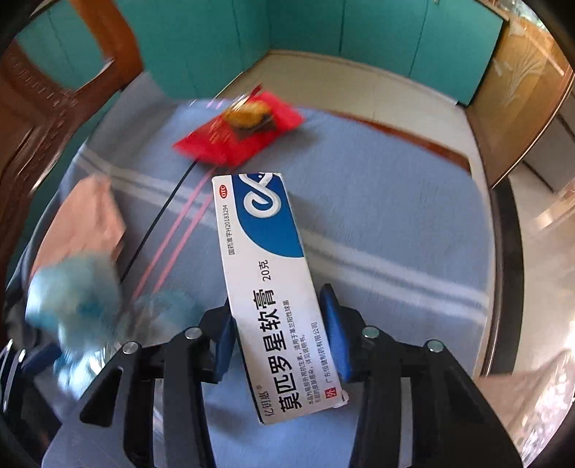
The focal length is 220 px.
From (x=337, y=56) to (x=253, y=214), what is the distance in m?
1.390

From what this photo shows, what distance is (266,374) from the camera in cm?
8.8

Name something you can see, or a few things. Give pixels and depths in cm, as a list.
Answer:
- red snack wrapper [239,132]: 14.9 cm

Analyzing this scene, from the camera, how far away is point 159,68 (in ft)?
1.576

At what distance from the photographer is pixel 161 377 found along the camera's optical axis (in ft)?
0.211

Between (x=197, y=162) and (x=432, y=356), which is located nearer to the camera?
(x=432, y=356)

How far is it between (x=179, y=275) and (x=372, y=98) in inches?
43.92

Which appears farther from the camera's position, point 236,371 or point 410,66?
point 410,66

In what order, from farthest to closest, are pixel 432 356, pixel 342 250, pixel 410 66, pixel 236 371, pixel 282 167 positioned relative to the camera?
1. pixel 410 66
2. pixel 282 167
3. pixel 342 250
4. pixel 236 371
5. pixel 432 356

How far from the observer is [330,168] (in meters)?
0.158

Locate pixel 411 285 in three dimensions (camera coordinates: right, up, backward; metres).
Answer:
(0.079, -0.032, -0.123)

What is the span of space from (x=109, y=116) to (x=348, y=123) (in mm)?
259

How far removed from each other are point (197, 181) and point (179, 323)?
110mm

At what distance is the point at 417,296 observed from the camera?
0.120 meters

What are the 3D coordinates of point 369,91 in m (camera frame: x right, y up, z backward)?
(0.417, 0.714, -0.906)

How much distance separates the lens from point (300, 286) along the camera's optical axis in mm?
110

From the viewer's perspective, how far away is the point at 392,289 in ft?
0.407

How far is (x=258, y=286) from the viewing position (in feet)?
0.352
